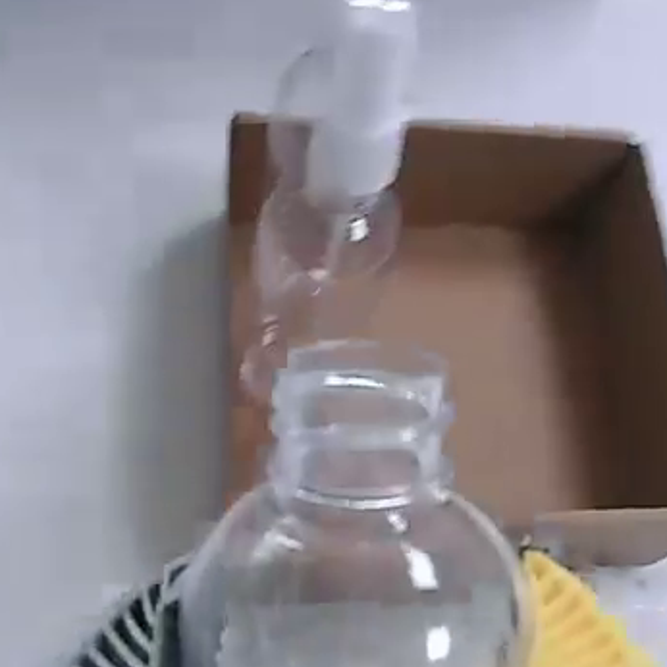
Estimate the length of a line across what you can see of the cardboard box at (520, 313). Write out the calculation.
Physical span ≈ 16.2 cm
Endpoints: (474, 126), (582, 560)
Apparent span = √((582 − 474)² + (560 − 126)²) = 447 px
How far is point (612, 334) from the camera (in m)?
0.338
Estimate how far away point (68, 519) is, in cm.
29.0
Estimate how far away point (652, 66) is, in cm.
41.8
